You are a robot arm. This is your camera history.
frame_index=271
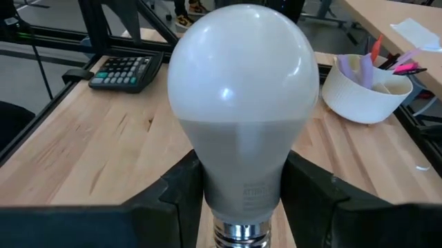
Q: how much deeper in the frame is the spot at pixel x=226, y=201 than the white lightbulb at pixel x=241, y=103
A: 2.3 centimetres
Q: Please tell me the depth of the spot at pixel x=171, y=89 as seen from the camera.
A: 7.7 centimetres
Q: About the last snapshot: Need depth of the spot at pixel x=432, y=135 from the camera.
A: 45.1 centimetres
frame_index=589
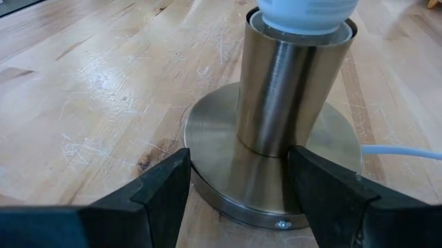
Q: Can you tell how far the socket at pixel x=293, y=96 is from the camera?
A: 8.6 centimetres
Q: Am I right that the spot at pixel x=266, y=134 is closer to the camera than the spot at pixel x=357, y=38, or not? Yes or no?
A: yes
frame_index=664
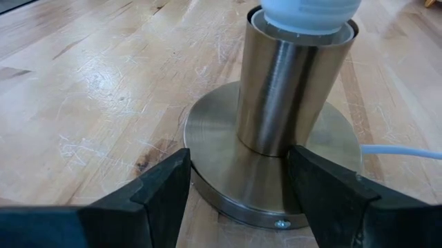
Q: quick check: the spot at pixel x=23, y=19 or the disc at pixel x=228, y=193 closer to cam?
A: the disc at pixel x=228, y=193
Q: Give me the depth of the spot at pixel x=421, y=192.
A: 11.4 centimetres
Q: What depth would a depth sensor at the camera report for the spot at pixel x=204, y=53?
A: 20.8 centimetres
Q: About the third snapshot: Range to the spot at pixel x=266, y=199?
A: 9.4 centimetres
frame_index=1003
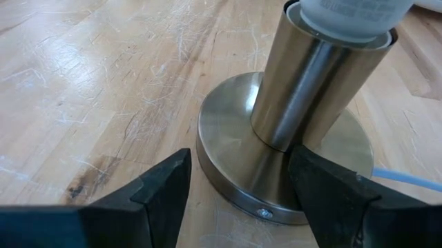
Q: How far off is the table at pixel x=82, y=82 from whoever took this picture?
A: 15.0 centimetres
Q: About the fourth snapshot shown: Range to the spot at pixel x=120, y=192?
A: 6.5 centimetres
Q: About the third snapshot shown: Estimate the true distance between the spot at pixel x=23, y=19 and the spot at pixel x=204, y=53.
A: 22.5 centimetres
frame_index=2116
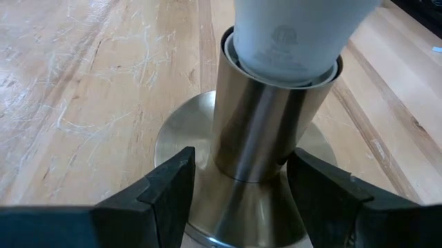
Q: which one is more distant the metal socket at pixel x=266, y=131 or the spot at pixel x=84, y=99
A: the spot at pixel x=84, y=99
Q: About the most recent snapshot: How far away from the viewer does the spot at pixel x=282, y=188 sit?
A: 11.1 centimetres
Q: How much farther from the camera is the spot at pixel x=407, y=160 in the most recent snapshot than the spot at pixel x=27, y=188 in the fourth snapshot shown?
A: 6.1 centimetres
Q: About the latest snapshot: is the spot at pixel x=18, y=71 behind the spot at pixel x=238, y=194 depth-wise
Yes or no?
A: yes
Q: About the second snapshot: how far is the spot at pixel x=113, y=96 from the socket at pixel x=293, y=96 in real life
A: 13.2 centimetres
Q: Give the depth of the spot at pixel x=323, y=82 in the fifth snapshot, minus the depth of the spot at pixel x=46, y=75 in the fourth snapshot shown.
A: -8.2 centimetres
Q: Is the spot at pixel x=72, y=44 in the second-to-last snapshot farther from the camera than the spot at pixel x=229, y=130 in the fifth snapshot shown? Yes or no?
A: yes
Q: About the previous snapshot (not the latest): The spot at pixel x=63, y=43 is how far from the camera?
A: 17.8 centimetres
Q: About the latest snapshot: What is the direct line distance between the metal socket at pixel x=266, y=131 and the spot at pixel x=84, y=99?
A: 12.0 centimetres
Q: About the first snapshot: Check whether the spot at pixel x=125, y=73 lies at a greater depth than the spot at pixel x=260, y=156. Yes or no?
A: yes
